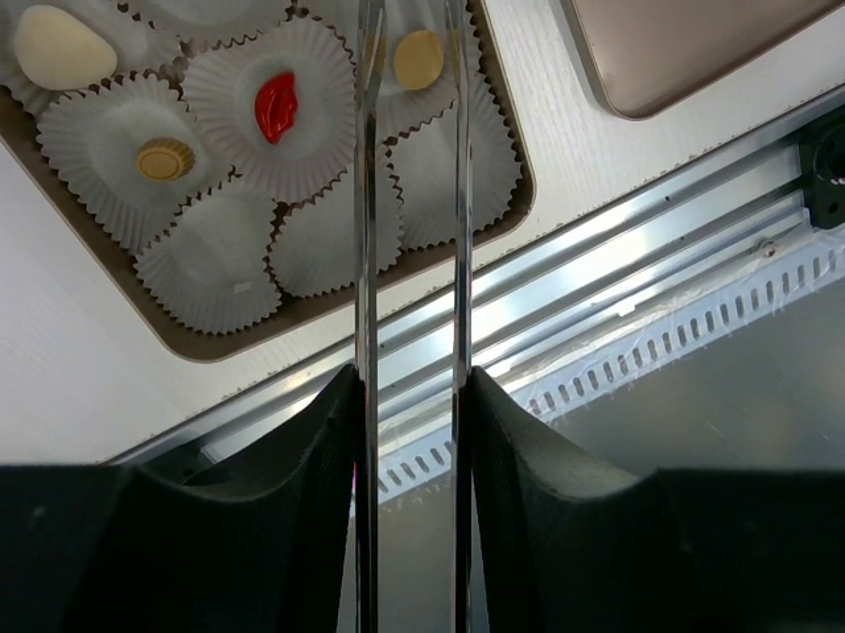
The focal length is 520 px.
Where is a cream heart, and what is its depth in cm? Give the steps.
Position in the image: (60, 53)
Edges: (38, 84), (82, 23)
Apparent size = sqrt((82 - 38)^2 + (84 - 23)^2) = 75 px
Physical size: about 3.0 cm
Depth = focal length * physical size / apparent size = 520 * 3.0 / 75 = 20.8 cm
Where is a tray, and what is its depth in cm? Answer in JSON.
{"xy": [650, 53], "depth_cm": 26.3}
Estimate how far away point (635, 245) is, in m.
0.316
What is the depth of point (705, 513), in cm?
3.3
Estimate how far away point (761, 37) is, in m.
0.269
